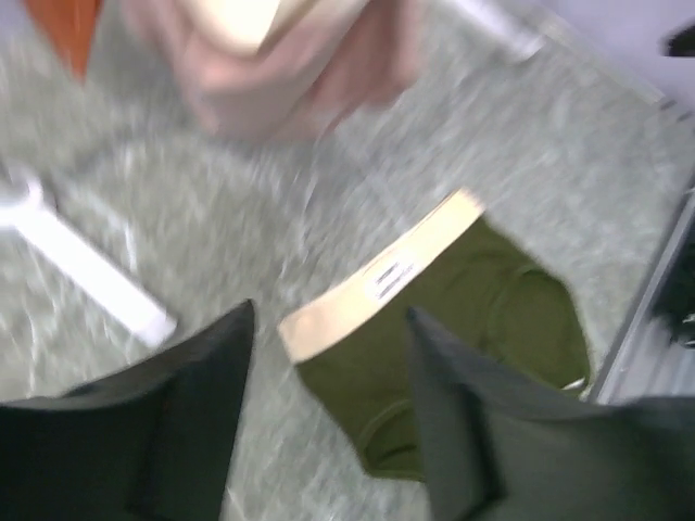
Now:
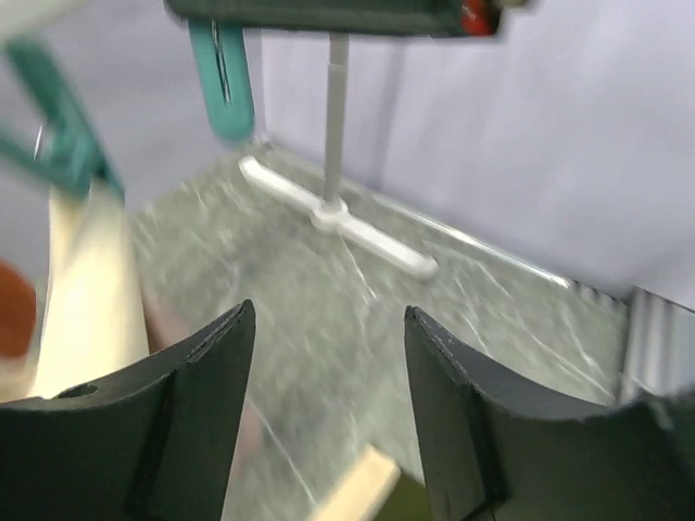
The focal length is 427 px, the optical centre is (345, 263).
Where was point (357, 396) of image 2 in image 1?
[446, 152]
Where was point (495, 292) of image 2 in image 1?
[588, 91]
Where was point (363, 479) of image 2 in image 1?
[446, 217]
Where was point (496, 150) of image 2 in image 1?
out of view
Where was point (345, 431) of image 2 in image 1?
[433, 178]
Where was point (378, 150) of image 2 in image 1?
out of view
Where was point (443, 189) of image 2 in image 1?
out of view
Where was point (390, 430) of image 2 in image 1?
[473, 185]
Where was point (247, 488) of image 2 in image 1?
[342, 205]
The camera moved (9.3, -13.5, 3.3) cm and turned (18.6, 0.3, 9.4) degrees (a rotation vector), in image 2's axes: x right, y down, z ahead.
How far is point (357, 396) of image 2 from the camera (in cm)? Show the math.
In image 1: (446, 152)
Lens distortion: small
Corrected for the turn = (446, 152) rotated by (-18.6, -0.3, -9.4) degrees = (433, 278)
Disparity in y = 278 - 396 = -118 px
Pixels from centre = 278 - 263 = 15 px
Depth = (focal length * move down - pixels from centre * move ahead) / disparity = (427 * (-13.5) - 15 * 3.3) / (-118) = (-5764.5 - 49.5) / (-118) = -5814 / (-118) = 49.3 cm
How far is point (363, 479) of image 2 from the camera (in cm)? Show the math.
In image 1: (446, 217)
Lens distortion: small
Corrected for the turn = (446, 217) rotated by (-18.6, -0.3, -9.4) degrees = (447, 340)
Disparity in y = 340 - 479 = -139 px
Pixels from centre = 340 - 263 = 77 px
Depth = (focal length * move down - pixels from centre * move ahead) / disparity = (427 * (-13.5) - 77 * 3.3) / (-139) = (-5764.5 - 254.1) / (-139) = -6018.6 / (-139) = 43.3 cm
